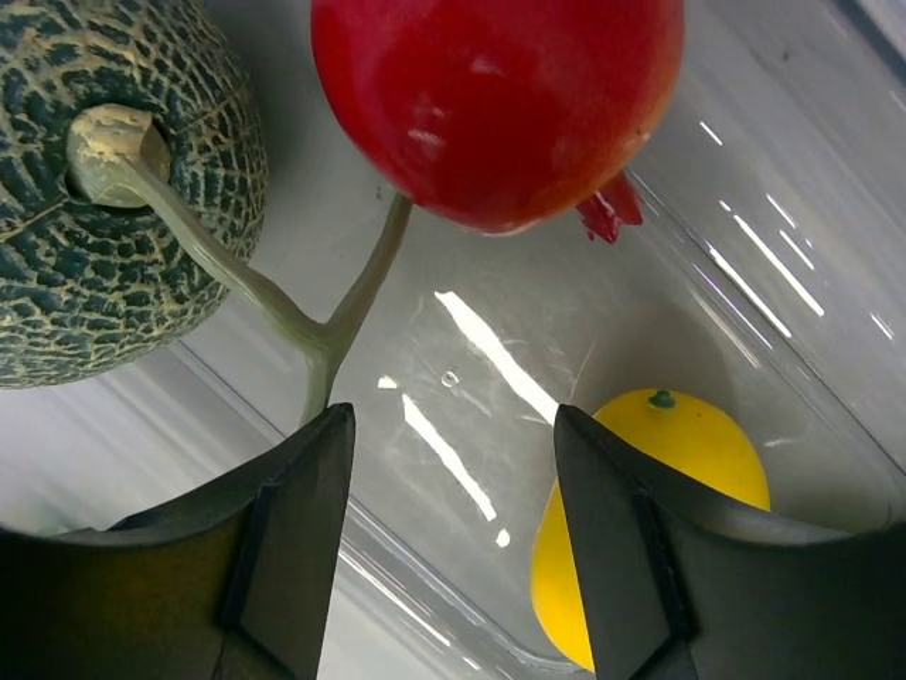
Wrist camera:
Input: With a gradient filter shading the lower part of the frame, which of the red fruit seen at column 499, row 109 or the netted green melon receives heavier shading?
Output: the netted green melon
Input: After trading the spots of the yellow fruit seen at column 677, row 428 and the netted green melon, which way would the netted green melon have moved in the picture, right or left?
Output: right
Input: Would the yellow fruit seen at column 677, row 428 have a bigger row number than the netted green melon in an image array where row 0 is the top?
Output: yes
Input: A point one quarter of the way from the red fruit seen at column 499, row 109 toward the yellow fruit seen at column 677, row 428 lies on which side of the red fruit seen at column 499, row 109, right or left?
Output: right
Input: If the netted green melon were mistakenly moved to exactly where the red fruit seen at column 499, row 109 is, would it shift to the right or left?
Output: right
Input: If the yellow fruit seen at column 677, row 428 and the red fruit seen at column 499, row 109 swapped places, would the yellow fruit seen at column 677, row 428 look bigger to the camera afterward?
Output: yes
